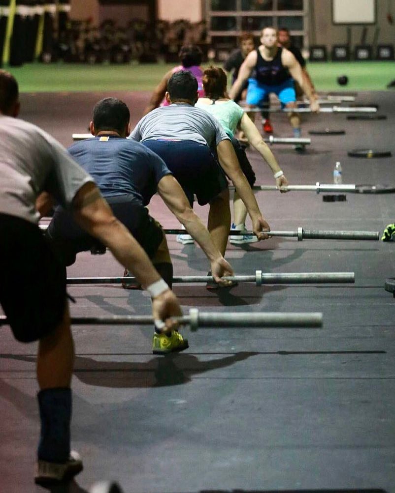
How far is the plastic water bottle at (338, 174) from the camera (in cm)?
1895.3
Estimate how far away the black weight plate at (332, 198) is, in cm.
1928.1
